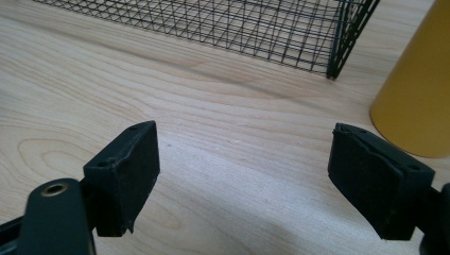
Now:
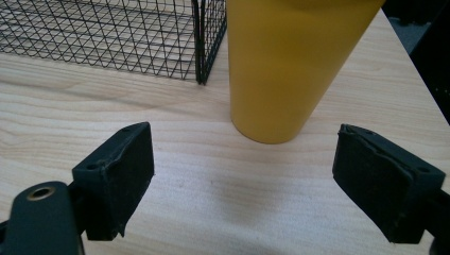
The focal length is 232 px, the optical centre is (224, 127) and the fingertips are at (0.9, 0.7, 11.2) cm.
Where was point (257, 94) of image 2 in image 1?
out of view
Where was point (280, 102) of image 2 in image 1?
out of view
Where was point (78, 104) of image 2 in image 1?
[206, 84]
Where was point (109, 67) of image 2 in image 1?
[230, 49]
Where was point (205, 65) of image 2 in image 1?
[337, 60]
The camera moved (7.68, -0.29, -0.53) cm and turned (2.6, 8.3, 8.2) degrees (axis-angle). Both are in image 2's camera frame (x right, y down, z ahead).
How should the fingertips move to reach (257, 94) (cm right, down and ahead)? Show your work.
Same point in image 1: out of view, so can't triangulate
Depth by eye ≈ 13.8 cm
Right of the camera = (x − centre x) × depth ÷ focal length = (257 − 224) × 13.8 ÷ 232 = 2.0 cm
Down from the camera = (y − centre y) × depth ÷ focal length = (94 − 127) × 13.8 ÷ 232 = -2.0 cm
From the fingertips = (right, down, depth) − fingertips = (2.0, -2.0, 13.8) − (0.9, 0.7, 11.2) = (1.1, -2.7, 2.6) cm
Between the fingers? no
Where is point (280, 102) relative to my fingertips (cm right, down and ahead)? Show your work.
Same point in image 1: out of view, so can't triangulate
Depth by eye ≈ 13.8 cm
Right of the camera = (x − centre x) × depth ÷ focal length = (280 − 224) × 13.8 ÷ 232 = 3.3 cm
Down from the camera = (y − centre y) × depth ÷ focal length = (102 − 127) × 13.8 ÷ 232 = -1.5 cm
From the fingertips = (right, down, depth) − fingertips = (3.3, -1.5, 13.8) − (0.9, 0.7, 11.2) = (2.4, -2.2, 2.6) cm
Between the fingers? no
